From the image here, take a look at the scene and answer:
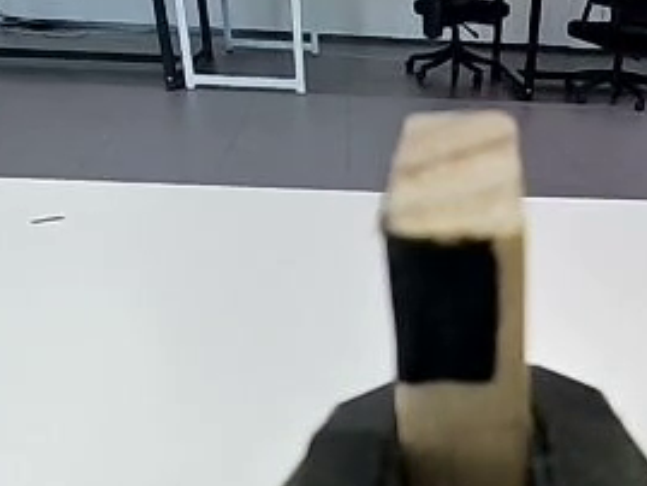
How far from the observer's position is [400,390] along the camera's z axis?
2.66 inches

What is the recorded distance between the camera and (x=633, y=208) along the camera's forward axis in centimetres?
42.8

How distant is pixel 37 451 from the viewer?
241 mm

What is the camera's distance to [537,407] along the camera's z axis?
74mm

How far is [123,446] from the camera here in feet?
0.793

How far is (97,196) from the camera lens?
43.8cm

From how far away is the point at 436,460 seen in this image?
0.068 m

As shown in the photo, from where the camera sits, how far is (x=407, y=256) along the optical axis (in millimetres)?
63
